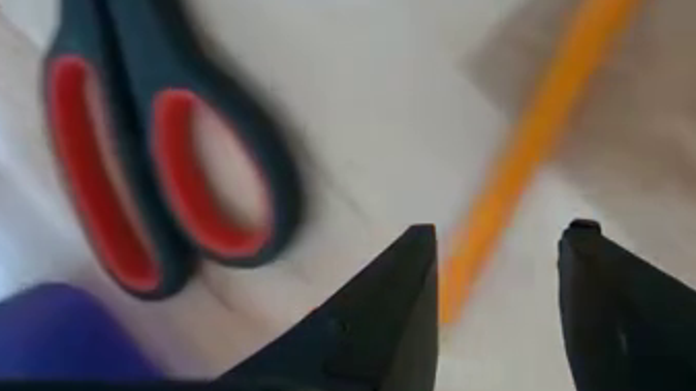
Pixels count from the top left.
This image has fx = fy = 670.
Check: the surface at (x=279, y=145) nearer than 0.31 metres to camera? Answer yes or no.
yes
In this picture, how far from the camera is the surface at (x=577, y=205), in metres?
0.126 metres
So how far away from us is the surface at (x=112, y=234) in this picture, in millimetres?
184 millimetres
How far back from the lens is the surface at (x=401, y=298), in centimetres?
7.9 centimetres
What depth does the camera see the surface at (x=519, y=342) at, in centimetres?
14.4 centimetres
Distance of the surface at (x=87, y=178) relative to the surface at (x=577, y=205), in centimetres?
12.5 centimetres
